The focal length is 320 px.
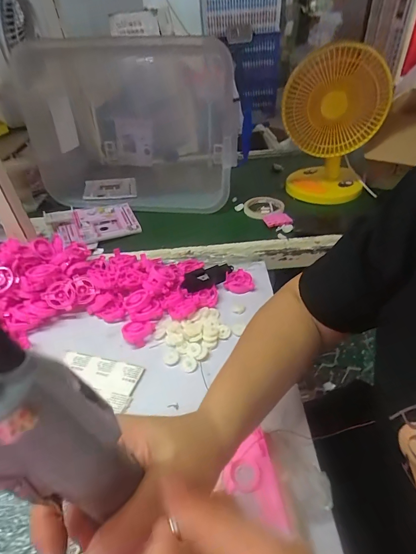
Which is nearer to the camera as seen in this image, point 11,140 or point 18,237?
point 18,237

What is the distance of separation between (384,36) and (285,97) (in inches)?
56.13

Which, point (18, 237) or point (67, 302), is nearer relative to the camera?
point (67, 302)

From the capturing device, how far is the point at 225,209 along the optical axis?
0.839 m

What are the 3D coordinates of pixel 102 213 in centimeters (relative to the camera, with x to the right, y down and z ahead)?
(-25.9, -15.6, 79.4)

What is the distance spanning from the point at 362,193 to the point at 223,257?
16.46 inches

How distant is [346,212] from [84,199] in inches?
26.46

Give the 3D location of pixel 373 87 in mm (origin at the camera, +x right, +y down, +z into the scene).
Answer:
(333, -381, 647)

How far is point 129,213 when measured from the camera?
81.8 cm

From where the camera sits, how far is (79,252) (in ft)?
2.147

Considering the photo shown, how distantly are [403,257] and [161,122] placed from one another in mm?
1090

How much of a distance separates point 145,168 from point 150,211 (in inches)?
13.11

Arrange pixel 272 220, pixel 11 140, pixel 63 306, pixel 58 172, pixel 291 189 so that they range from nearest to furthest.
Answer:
pixel 63 306
pixel 272 220
pixel 291 189
pixel 58 172
pixel 11 140

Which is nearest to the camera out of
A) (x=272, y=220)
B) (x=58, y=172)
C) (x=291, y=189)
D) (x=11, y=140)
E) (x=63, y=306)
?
(x=63, y=306)

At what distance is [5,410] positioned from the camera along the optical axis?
0.112 meters

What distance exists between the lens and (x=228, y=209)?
0.840 metres

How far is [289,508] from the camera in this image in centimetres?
31.6

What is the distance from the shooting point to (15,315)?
1.797 feet

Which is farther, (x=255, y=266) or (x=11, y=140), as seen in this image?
(x=11, y=140)

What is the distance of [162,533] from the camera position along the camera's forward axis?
134mm

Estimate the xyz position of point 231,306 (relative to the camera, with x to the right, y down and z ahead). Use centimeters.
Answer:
(4.0, 5.1, 56.4)

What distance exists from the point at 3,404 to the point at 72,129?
1.234 m

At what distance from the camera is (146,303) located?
1.814 feet
